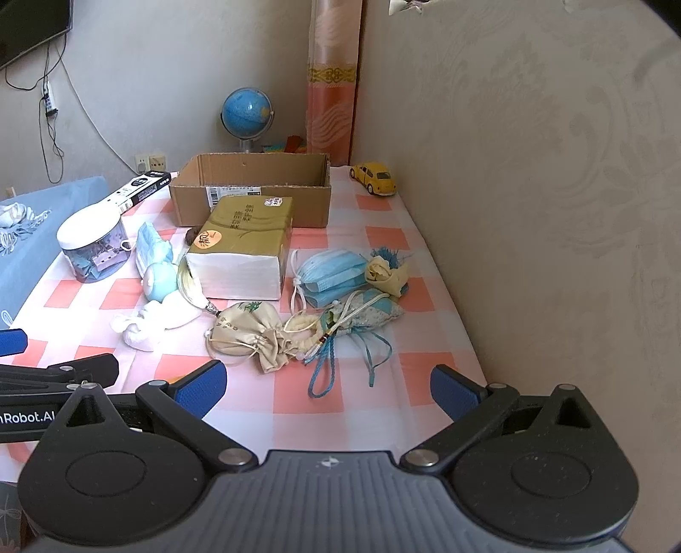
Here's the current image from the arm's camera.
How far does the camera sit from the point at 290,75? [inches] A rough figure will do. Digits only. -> 44
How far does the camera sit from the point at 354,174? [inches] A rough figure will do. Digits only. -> 23
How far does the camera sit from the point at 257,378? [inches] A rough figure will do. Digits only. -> 10
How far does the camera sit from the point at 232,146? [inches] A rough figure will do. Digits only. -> 51
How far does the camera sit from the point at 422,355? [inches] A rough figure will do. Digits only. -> 11
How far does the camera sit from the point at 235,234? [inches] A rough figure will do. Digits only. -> 12
